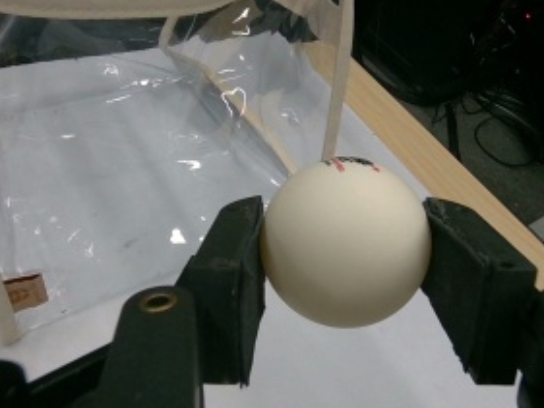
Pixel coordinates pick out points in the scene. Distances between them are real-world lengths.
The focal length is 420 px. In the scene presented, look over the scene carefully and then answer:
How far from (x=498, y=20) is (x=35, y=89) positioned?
1703mm

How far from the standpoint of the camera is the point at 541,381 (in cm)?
6.2

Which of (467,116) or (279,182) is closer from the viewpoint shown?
(279,182)

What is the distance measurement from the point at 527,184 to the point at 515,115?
386 mm

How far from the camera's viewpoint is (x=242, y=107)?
0.437 m

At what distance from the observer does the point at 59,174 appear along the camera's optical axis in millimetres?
351

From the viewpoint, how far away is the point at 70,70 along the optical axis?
0.424 meters

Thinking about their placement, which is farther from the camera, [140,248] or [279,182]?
[279,182]

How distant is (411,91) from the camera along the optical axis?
61.26 inches

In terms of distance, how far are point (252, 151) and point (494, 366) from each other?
348mm

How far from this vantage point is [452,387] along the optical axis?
29.0 cm

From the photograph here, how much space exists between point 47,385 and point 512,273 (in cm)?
7.2

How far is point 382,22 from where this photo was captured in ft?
4.897

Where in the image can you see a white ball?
(345,242)

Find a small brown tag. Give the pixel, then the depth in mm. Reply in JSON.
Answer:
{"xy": [24, 291], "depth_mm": 245}

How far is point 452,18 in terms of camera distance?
136.7cm

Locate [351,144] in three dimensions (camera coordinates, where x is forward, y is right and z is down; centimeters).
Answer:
(44.0, 8.4, -6.3)

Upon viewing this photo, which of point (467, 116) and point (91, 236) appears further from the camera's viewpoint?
point (467, 116)

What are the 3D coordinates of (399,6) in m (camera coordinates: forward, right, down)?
(1.421, 0.443, -0.684)
